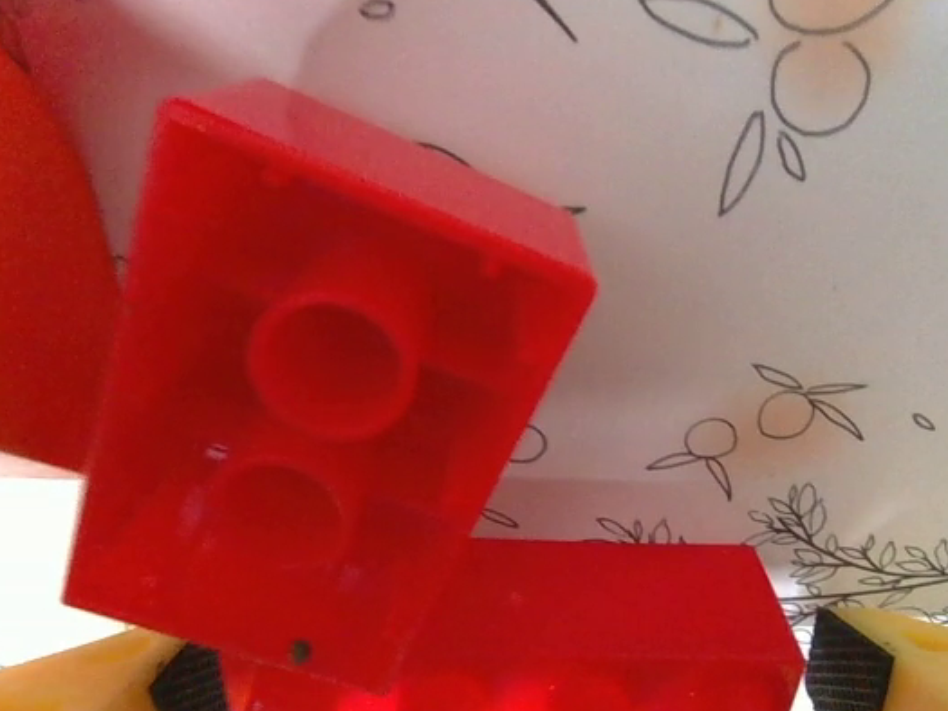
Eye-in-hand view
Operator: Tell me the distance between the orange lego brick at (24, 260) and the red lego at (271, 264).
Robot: 2.5 cm or so.
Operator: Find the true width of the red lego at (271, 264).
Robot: Around 3.1 cm across.
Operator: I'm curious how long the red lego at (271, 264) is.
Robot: I'd put the red lego at (271, 264) at 5.0 cm.
